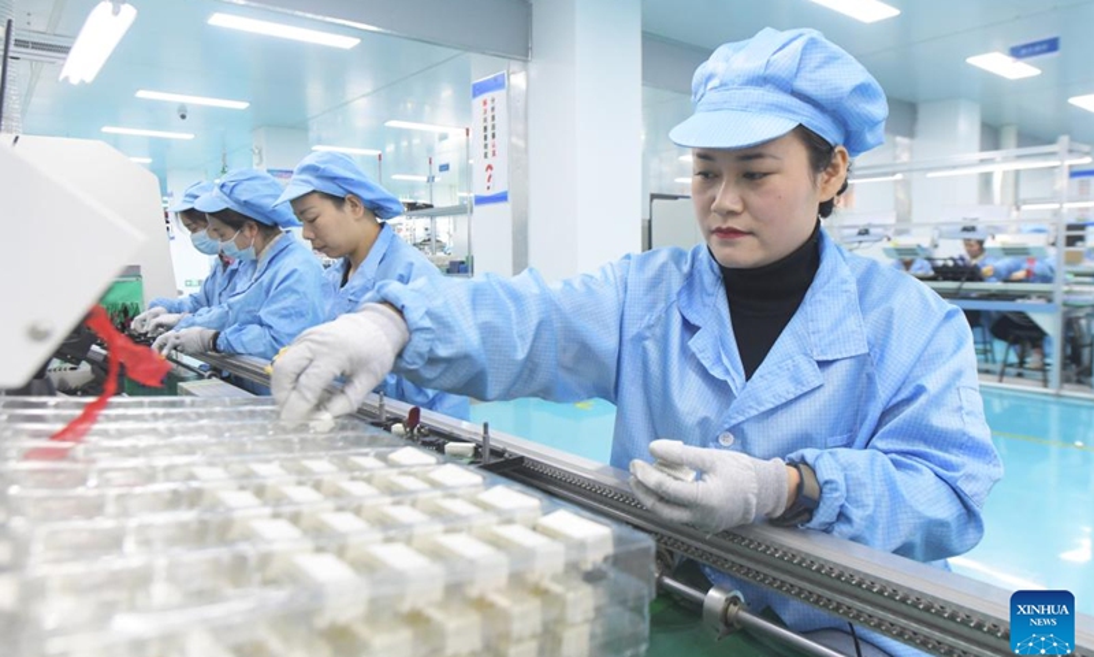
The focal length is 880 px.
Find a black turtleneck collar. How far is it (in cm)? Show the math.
Position in the image: (769, 299)
Edge pixels: (737, 349), (818, 221)
Size in pixels = √((818 − 737)² + (349 − 221)²) = 151 px
Actual size ≈ 21.6 cm
Distance from the camera = focal length × actual size ÷ size in pixels = 880 × 21.6 ÷ 151 = 125.9 cm
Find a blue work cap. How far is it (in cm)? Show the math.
Position in the image: (784, 93)
Edge pixels: (694, 96), (882, 93)
Size in pixels = √((882 − 694)² + (96 − 93)²) = 188 px
Actual size ≈ 23.9 cm
Distance from the camera = focal length × actual size ÷ size in pixels = 880 × 23.9 ÷ 188 = 111.9 cm
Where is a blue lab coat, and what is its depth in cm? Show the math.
Position in the image: (363, 284)
Edge pixels: (368, 252), (432, 409)
Size in pixels = √((432 − 368)² + (409 − 252)²) = 170 px
Actual size ≈ 42.5 cm
Distance from the camera = focal length × actual size ÷ size in pixels = 880 × 42.5 ÷ 170 = 220.0 cm
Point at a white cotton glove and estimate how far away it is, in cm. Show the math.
Position in the image: (714, 487)
Edge pixels: (631, 479), (785, 493)
Size in pixels = √((785 − 631)² + (493 − 479)²) = 155 px
Actual size ≈ 16.6 cm
Distance from the camera = focal length × actual size ÷ size in pixels = 880 × 16.6 ÷ 155 = 94.2 cm
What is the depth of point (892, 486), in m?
0.99
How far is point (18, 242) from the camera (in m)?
0.64
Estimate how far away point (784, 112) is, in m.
1.10
